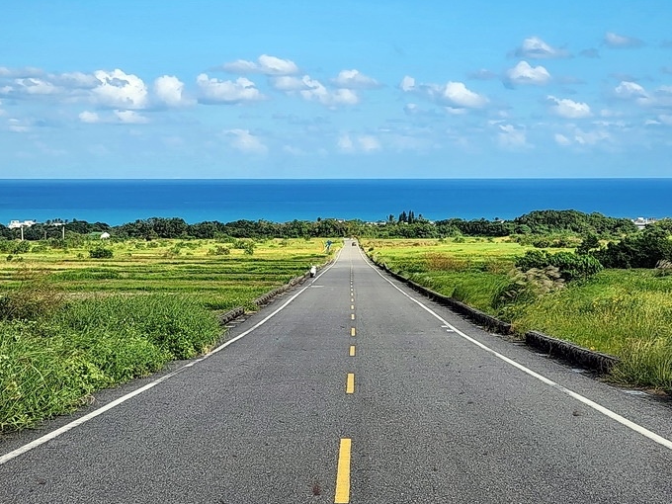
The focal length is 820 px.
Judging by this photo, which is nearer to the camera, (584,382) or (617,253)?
(584,382)

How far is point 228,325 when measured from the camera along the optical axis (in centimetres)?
2631

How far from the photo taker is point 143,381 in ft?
43.3

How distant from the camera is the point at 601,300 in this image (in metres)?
24.0

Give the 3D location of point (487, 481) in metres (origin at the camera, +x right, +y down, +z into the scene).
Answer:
(1.29, 1.95, 6.98)

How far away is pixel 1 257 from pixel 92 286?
35.5 metres

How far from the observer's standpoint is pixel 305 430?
918cm

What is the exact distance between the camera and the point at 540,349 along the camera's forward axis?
18860mm

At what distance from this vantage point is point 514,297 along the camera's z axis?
27810 millimetres

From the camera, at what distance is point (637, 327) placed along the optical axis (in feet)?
55.4

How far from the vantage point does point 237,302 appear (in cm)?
3567

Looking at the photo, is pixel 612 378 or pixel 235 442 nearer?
pixel 235 442

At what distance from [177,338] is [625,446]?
10.6m

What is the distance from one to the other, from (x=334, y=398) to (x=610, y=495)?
210 inches

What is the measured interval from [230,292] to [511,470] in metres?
38.0

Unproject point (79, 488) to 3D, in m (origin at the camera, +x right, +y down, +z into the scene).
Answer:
(-2.13, 1.97, 6.87)

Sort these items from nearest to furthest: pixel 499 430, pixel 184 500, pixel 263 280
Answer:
pixel 184 500 < pixel 499 430 < pixel 263 280

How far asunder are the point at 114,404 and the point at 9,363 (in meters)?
1.69

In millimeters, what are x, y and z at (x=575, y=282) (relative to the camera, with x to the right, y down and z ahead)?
(10445, 1313, 35675)

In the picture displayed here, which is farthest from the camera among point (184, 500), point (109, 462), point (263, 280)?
point (263, 280)

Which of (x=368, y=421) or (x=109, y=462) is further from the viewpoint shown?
(x=368, y=421)

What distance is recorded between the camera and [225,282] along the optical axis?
54.6 meters

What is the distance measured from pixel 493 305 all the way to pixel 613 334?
1190 cm
